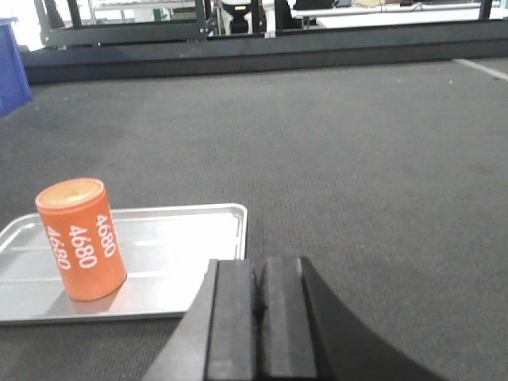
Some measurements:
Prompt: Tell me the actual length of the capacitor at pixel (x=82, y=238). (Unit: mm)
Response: 93 millimeters

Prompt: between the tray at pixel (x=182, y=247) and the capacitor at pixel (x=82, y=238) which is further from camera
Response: The tray

